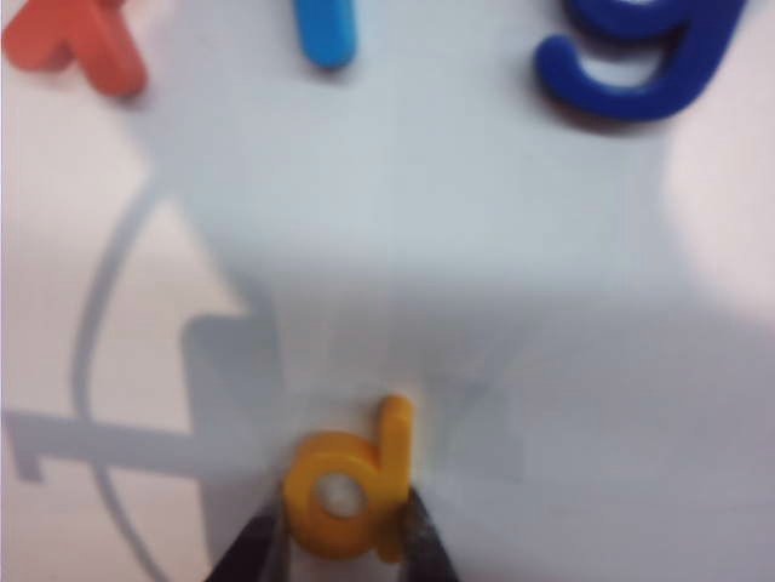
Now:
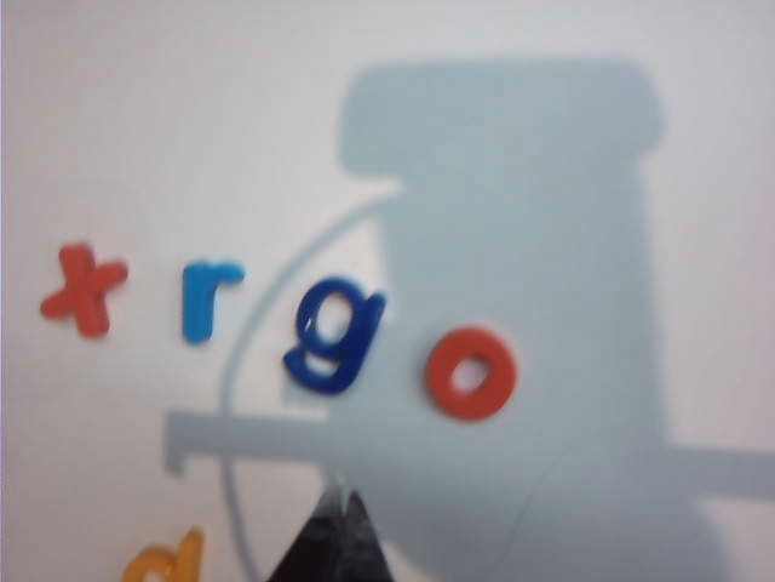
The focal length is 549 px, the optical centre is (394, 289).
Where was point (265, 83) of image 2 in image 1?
out of view
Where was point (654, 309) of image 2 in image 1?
out of view
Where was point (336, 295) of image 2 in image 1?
out of view
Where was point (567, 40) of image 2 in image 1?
out of view
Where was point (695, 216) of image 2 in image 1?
out of view
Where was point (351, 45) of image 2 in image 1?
out of view
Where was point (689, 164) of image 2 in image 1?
out of view
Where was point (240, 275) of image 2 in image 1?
out of view
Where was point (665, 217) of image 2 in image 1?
out of view
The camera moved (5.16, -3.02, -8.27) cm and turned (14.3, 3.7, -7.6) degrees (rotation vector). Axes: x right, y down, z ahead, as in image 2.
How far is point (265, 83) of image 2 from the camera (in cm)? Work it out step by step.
Match in image 1: out of view, so can't triangulate
Estimated depth ≈ 15.5 cm
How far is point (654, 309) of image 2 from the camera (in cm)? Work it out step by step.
Match in image 1: out of view, so can't triangulate
Estimated depth ≈ 14.6 cm
